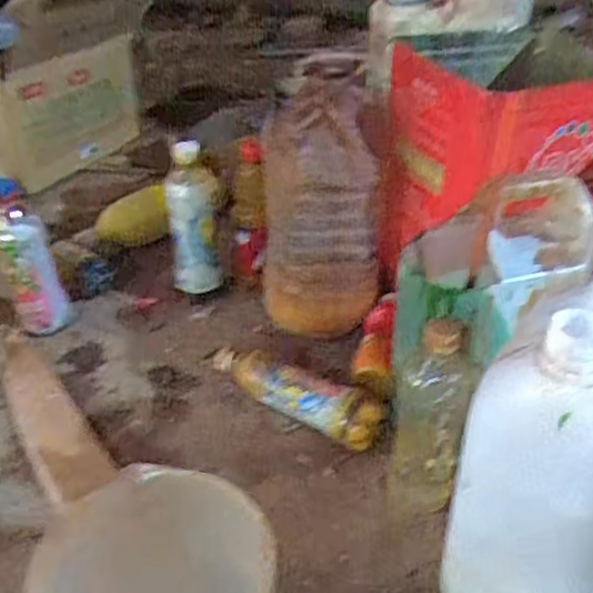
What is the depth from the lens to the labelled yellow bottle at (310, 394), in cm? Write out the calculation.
Edges: (218, 350), (381, 436)
Physical span across the view ~ 20.7 cm
Span in the image = sqrt((381 - 218)**2 + (436 - 350)**2) = 184 px
Focal length ~ 710 px
Depth = focal length * physical span / span in the image = 710 * 20.7 / 184 = 79.9 cm
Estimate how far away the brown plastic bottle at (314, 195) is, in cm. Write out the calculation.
Edges: (321, 54), (319, 338)
Physical span across the view ~ 35.5 cm
Span in the image = sqrt((321 - 319)**2 + (338 - 54)**2) = 284 px
Depth = focal length * physical span / span in the image = 710 * 35.5 / 284 = 88.8 cm
